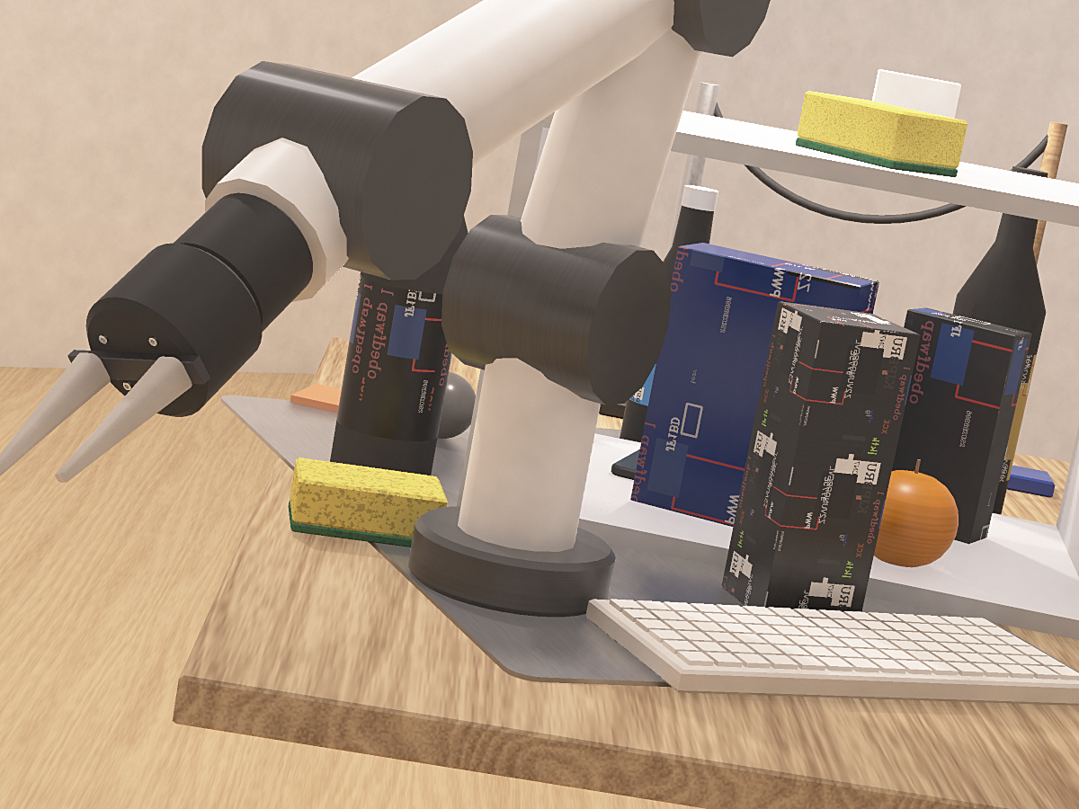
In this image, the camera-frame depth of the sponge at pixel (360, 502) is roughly 1.47 m.
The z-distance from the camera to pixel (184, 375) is 1.05 m.
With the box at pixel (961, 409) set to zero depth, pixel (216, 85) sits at 3.25 m.
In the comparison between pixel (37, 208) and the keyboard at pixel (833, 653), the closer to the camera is the keyboard at pixel (833, 653).
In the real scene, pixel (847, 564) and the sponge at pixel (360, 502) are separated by 0.32 m, point to point.
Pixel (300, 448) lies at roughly 1.70 m from the camera.
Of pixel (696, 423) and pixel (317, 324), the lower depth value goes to pixel (696, 423).
